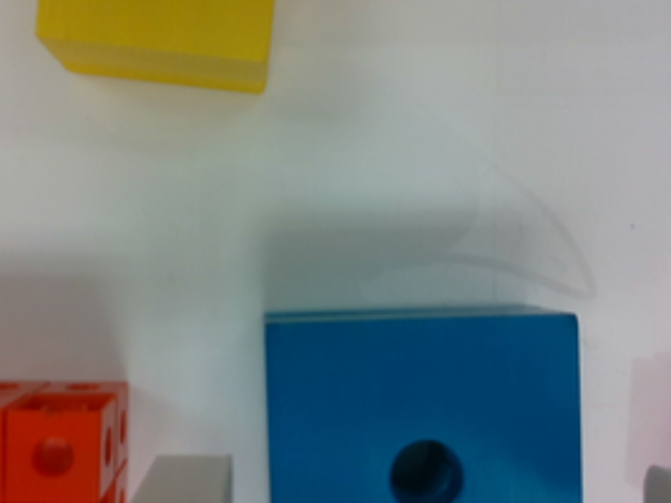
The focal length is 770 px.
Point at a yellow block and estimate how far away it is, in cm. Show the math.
Pixel: (184, 31)
Opposite edges: (38, 35), (270, 35)
Apparent span = 270 - 38 = 232 px
Physical span ≈ 4.7 cm
Distance from the camera = focal length · physical span / apparent span = 770 · 4.7 / 232 = 15.6 cm
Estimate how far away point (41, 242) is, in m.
0.187
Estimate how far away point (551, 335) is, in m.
0.161
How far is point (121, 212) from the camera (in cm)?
18.8
